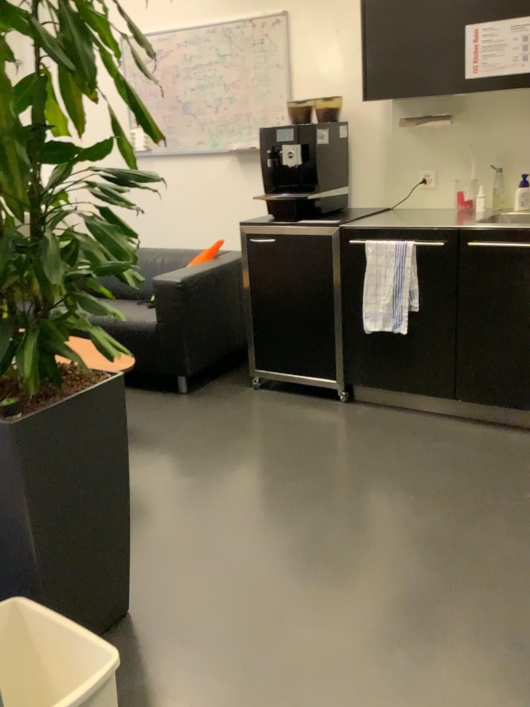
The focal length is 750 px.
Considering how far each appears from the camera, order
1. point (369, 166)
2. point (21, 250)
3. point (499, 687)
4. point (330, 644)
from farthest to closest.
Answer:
point (369, 166), point (330, 644), point (499, 687), point (21, 250)

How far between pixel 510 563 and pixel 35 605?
1.43m

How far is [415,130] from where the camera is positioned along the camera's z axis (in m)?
3.80

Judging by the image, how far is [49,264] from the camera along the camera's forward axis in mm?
1720

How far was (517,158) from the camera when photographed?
3.54 metres

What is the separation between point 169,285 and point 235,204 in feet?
2.85

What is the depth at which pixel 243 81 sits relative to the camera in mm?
4254

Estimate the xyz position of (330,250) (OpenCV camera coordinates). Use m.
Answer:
(0.31, -0.48, 3.54)

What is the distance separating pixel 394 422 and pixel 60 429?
79.5 inches

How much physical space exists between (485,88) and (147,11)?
6.92 ft

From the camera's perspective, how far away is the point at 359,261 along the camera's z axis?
3469mm

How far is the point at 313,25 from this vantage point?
394 cm

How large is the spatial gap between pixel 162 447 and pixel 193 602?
1.22 m

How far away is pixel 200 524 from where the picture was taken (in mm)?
2709

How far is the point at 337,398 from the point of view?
3770mm

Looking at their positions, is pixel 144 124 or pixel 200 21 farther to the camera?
pixel 200 21

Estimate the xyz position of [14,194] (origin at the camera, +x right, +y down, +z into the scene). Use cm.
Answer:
(-57, -36, 169)

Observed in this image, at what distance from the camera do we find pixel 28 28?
1647mm

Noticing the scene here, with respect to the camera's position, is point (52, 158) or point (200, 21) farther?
point (200, 21)

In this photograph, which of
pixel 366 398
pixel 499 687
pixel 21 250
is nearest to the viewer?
pixel 21 250

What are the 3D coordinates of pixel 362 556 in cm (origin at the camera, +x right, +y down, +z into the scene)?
(32, 66, 245)

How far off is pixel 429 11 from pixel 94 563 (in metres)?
2.67

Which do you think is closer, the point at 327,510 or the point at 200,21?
the point at 327,510
